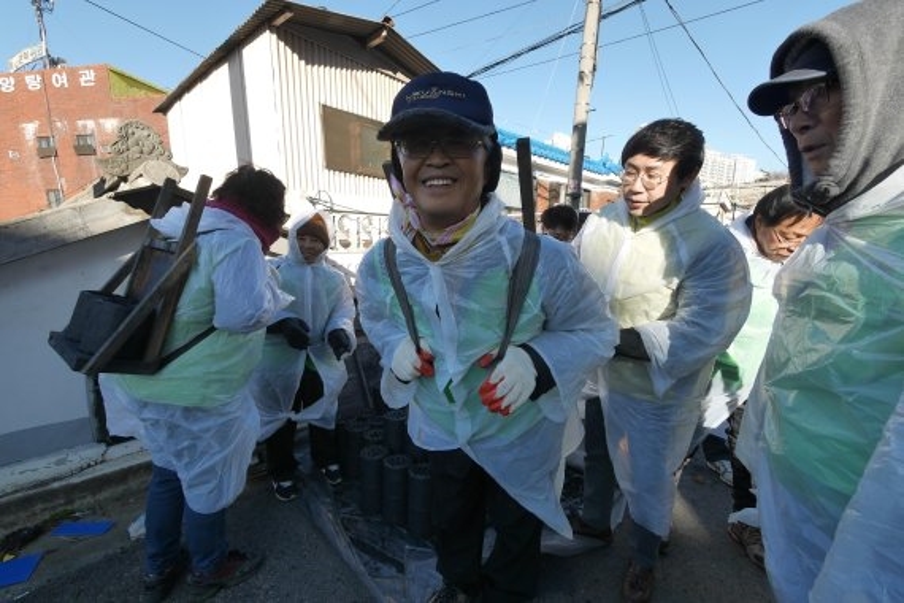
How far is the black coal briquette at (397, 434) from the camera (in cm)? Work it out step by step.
Endpoints: (394, 409), (397, 453)
Actual size ≈ 28.7 cm
Size in pixels = √((397 − 394)² + (453 − 409)²) = 44 px
Focal length ≈ 430 px
Distance = focal length × actual size / size in pixels = 430 × 28.7 / 44 = 280.5 cm
